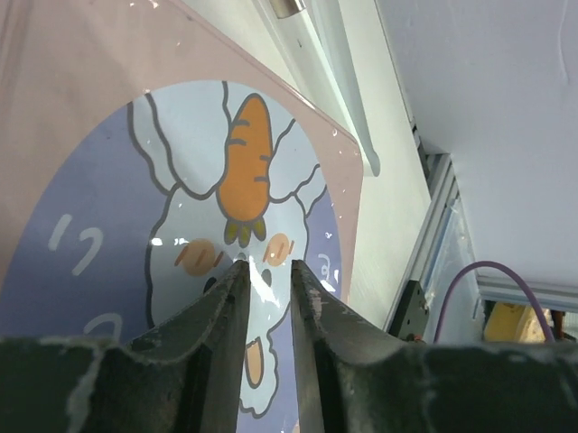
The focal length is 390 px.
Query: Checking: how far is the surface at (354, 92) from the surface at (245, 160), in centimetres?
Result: 17.6
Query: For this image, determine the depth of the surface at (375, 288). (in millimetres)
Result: 379
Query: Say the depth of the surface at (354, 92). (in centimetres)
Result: 29.1
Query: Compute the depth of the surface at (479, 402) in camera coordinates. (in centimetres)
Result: 3.1
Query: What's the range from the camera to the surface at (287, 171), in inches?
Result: 6.6
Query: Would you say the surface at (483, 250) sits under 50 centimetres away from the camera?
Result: No
